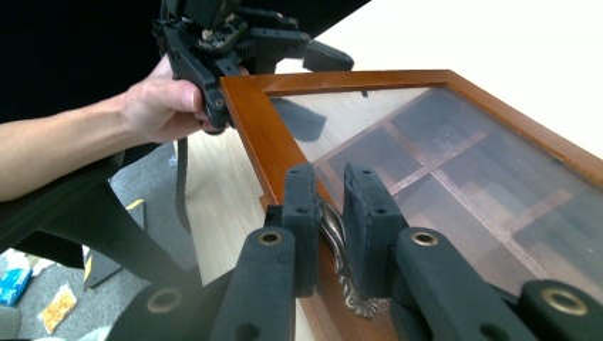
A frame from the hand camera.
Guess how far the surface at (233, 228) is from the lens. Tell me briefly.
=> 33.8 cm or so.
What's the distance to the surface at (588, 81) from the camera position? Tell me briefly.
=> Approximately 27.4 cm.
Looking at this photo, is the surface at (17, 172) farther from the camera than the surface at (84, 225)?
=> no
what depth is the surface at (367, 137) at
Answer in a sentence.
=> Its depth is about 20.4 cm.
